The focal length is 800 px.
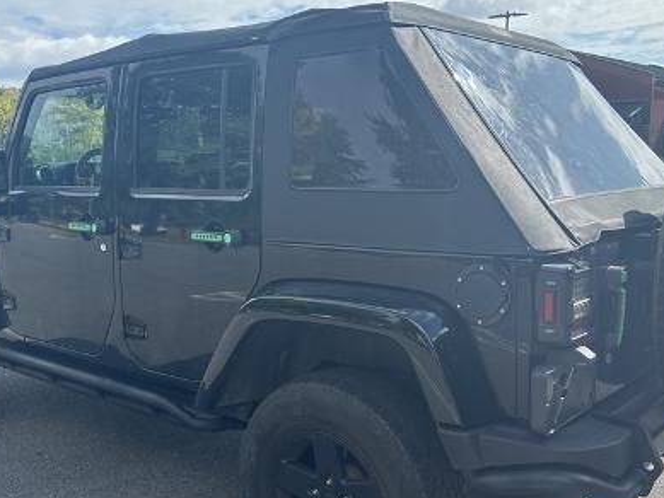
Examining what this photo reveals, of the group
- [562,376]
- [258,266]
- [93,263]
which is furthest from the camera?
[93,263]

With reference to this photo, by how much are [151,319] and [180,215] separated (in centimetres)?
51

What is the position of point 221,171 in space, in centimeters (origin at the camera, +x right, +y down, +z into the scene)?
(-44, -31, 319)

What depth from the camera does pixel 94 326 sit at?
3758 millimetres

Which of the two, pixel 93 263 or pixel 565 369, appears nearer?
pixel 565 369

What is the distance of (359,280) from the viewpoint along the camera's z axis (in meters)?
2.71

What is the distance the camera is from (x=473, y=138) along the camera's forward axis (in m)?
2.57

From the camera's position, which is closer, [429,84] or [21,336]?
[429,84]

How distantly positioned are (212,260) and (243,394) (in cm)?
55

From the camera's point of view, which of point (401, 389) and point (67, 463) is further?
point (67, 463)

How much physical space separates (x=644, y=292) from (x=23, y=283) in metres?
3.02

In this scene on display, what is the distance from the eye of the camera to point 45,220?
12.9 ft

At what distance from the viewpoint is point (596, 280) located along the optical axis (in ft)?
8.34

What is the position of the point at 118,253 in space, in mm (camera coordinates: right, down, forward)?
(-947, 21, 3545)

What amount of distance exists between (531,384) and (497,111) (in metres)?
1.01

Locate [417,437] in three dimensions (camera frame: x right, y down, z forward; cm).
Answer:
(27, 60, 252)

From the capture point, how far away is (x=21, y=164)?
13.8ft

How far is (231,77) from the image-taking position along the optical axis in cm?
318

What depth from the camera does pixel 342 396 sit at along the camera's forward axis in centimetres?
262

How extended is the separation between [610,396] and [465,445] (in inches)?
26.3

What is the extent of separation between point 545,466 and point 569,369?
1.00ft

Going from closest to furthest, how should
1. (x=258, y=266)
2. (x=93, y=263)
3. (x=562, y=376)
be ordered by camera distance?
(x=562, y=376)
(x=258, y=266)
(x=93, y=263)

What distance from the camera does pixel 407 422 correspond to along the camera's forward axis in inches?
100
